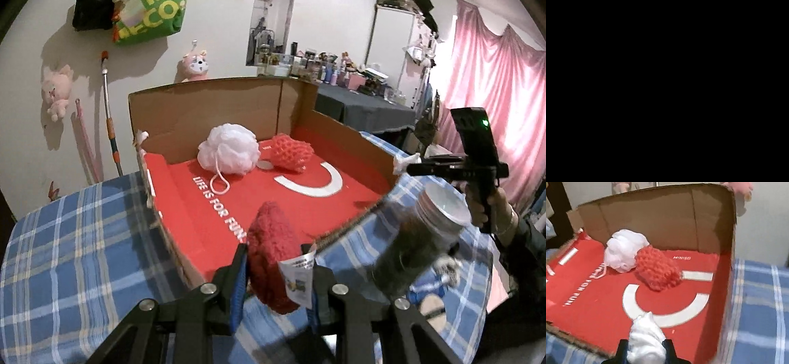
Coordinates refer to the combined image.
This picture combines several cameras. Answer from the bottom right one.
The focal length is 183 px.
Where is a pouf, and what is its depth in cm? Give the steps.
Pixel: (624, 251)
Opposite edges: (612, 268), (635, 232)
Span in the image = √((635 − 612)² + (268 − 232)²) = 43 px
Real span ≈ 8.1 cm
Depth = focal length × real span / span in the image = 183 × 8.1 / 43 = 34.5 cm
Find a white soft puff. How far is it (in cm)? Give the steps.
Pixel: (646, 343)
Opposite edges: (628, 343), (662, 343)
Span in the image = 662 − 628 = 34 px
Real span ≈ 2.1 cm
Depth = focal length × real span / span in the image = 183 × 2.1 / 34 = 11.3 cm
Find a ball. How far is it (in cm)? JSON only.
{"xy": [657, 269], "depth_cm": 27.0}
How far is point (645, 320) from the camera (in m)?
0.129
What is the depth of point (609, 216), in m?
0.379
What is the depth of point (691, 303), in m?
0.259
